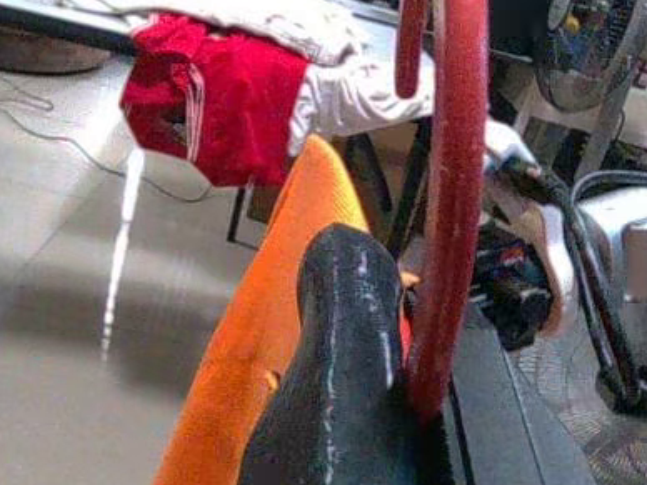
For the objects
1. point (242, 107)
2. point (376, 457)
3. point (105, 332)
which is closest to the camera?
point (376, 457)

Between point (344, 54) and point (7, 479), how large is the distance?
789 millimetres

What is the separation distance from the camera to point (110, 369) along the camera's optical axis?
125.9 cm

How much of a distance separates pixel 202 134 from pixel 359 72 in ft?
0.755

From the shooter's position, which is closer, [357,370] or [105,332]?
[357,370]

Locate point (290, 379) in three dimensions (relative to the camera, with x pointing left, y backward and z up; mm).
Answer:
(3, -72, -14)

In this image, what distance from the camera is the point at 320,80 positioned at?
0.901 m

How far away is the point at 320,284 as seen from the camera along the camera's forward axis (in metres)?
0.085

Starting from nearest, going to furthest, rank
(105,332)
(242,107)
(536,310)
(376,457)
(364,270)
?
(376,457) → (364,270) → (536,310) → (242,107) → (105,332)

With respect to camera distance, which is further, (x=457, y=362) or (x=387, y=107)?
(x=387, y=107)

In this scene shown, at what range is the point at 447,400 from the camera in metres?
0.066

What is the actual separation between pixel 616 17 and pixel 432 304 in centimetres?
143.1

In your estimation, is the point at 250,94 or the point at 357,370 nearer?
the point at 357,370

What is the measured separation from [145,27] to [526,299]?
2.208 feet

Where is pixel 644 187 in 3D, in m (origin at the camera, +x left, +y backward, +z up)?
(-0.177, -0.365, 0.030)

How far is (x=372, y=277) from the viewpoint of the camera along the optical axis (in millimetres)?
85

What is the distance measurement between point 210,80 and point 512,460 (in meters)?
0.842

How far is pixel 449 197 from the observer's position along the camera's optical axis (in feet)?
0.199

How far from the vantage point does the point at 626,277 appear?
348 millimetres

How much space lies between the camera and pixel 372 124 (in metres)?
0.918

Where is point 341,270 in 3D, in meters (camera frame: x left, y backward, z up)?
(-0.002, -0.087, -0.004)

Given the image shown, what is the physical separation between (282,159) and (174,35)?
20.8cm

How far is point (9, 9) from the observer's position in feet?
2.676
